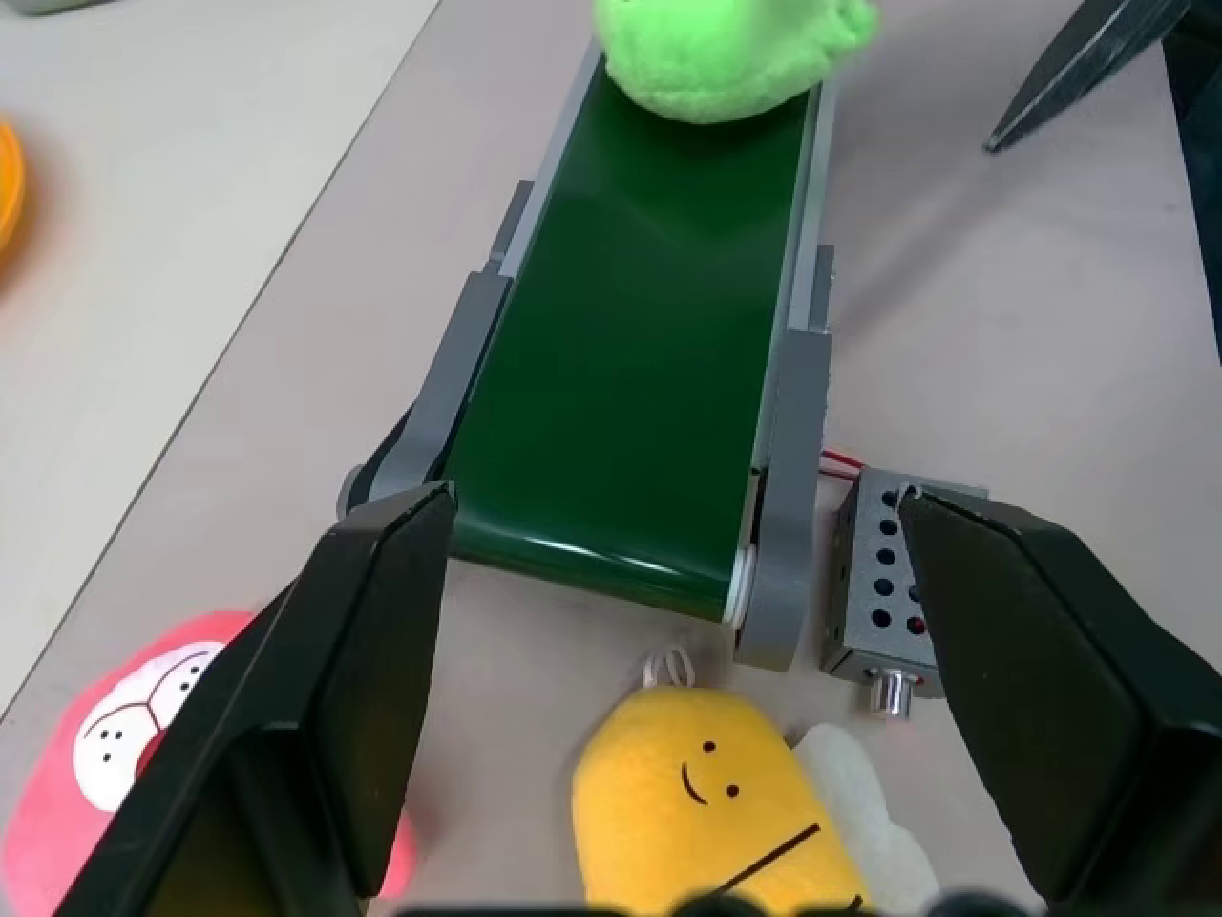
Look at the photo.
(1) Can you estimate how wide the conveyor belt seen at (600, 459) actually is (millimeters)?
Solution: The conveyor belt seen at (600, 459) measures 77 mm across.
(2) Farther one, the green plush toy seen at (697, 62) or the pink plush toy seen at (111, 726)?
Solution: Looking at the green plush toy seen at (697, 62) and the pink plush toy seen at (111, 726), the one further back is the green plush toy.
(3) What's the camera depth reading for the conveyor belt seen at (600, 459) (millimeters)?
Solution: In this image, the depth of the conveyor belt seen at (600, 459) is roughly 198 mm.
